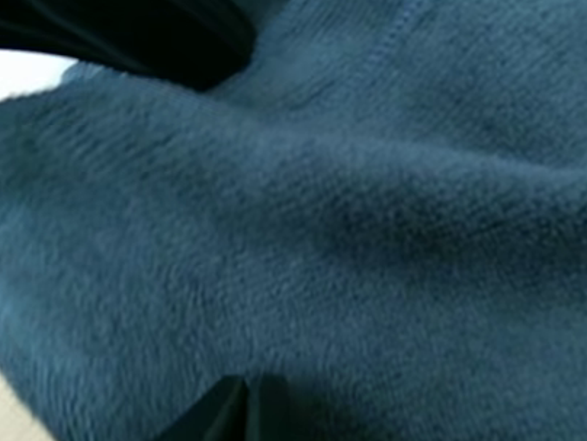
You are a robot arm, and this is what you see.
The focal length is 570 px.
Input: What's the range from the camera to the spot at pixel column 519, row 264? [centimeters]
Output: 11.5 cm
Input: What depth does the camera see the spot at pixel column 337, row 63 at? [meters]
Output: 0.149 m
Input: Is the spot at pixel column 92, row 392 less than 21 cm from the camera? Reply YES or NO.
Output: YES
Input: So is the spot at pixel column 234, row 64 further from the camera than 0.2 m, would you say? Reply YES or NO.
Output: NO
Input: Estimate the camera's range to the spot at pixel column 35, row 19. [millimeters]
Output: 156 mm
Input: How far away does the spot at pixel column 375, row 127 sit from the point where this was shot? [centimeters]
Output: 13.7 cm
